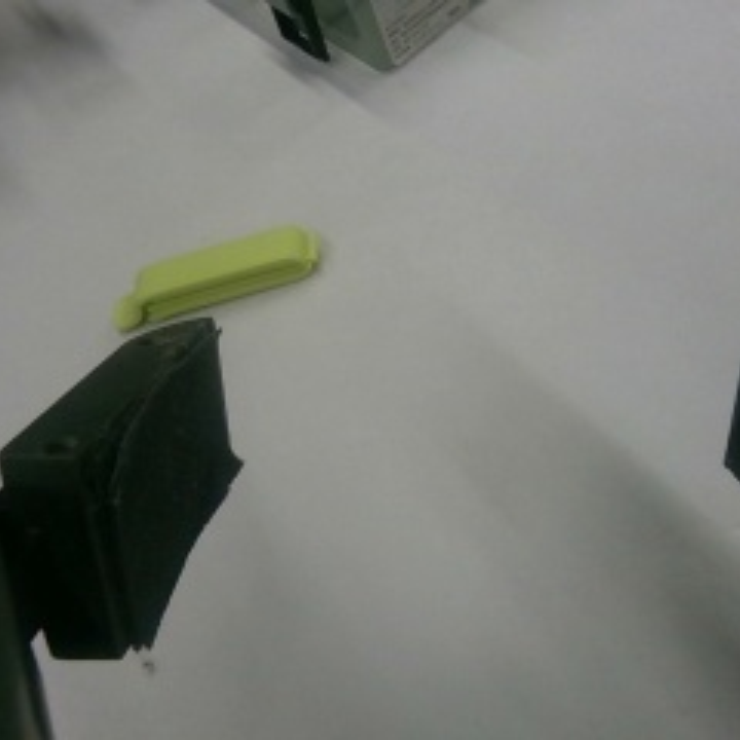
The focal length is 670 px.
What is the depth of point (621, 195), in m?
0.175
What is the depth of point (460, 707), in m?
0.123
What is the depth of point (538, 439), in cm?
14.7
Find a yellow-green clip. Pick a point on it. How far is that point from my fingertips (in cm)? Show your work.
Where the fingertips would meet: pixel (483, 408), depth ≈ 11.2 cm
Yellow-green clip: pixel (266, 260), depth ≈ 18.4 cm
Forward = object depth - fingertip depth = 18.4 - 11.2 = 7.2 cm
Right of the fingertips ≈ -5.4 cm
Down from the fingertips ≈ -3.6 cm
Distance = √(forward² + right² + down²) = √(7.2² + (-5.4)² + (-3.6)²) = 9.7 cm
